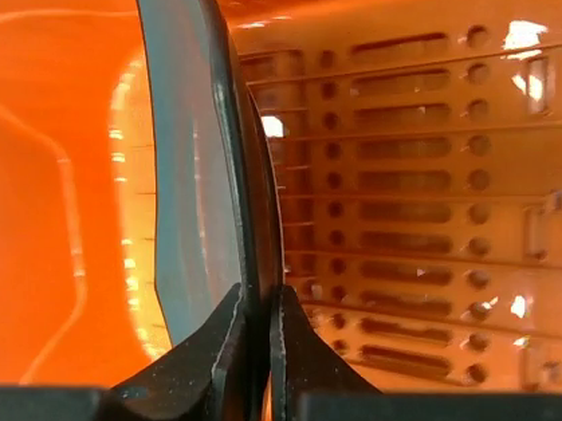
- Give me the depth of pixel [390, 15].
- 24.9 cm
- How far from the camera would you say pixel [307, 252] is?
- 29.8 cm
- What is the true 3D distance from pixel [390, 15] to pixel [510, 276]?
- 13.3 cm
